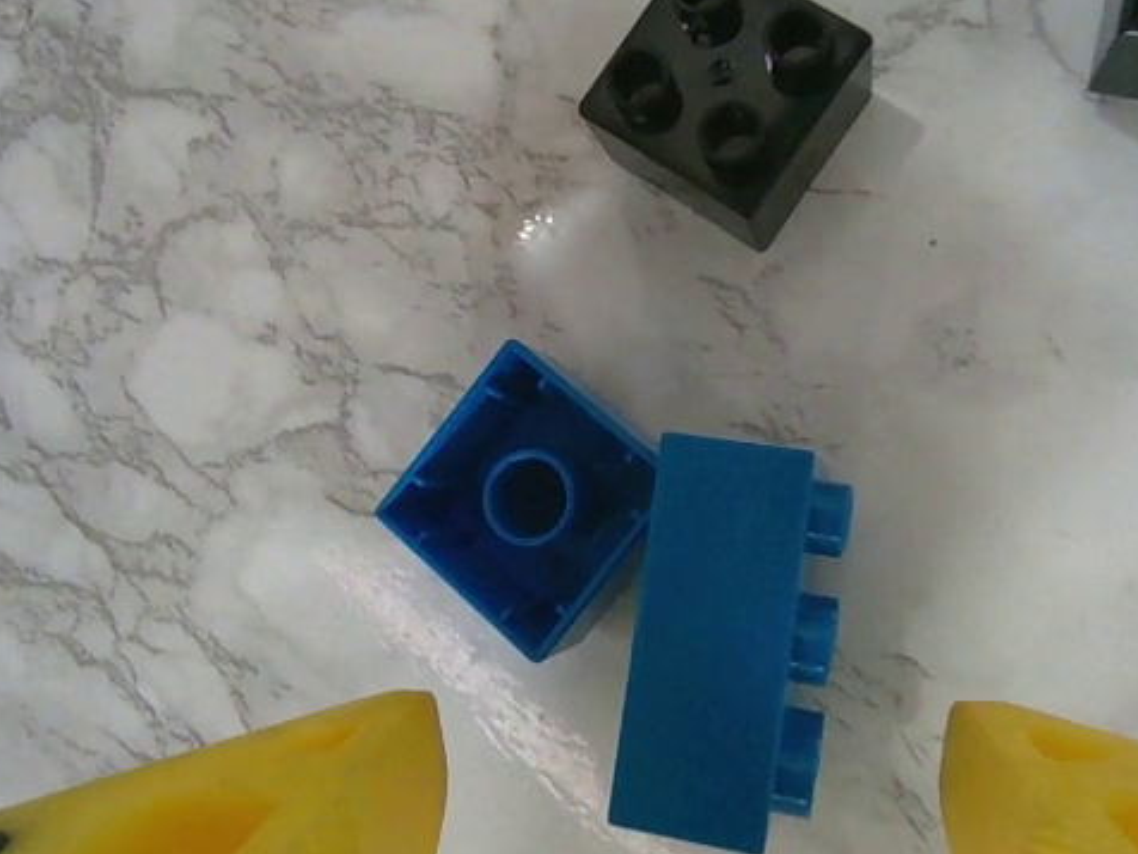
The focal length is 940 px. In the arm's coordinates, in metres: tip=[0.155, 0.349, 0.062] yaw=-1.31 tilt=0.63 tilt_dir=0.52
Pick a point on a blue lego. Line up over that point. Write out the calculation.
Blue lego: pixel (718, 752)
Where the gripper would land: (723, 715)
Gap right in the picture ≈ 0.000 m
Gap up in the picture ≈ -0.005 m
Picture right, in the arm's axes = (cos(yaw), sin(yaw)) = (cos(-1.31), sin(-1.31)) = (0.258, -0.966)
Picture up, in the arm's axes = (-sin(yaw), cos(yaw)) = (0.966, 0.258)
Move = gap right · picture right + gap up · picture up = 0.000 · (0.258, -0.966) + (-0.005) · (0.966, 0.258) = (-0.005, -0.001) m
New position = tip + move = (0.155, 0.349) + (-0.005, -0.001) = (0.150, 0.348) m
Length of the move = √((-0.005)² + (-0.001)²) = 0.005 m
Lined up before the move (within 0.02 m)? 0.005 < 0.02, so yes
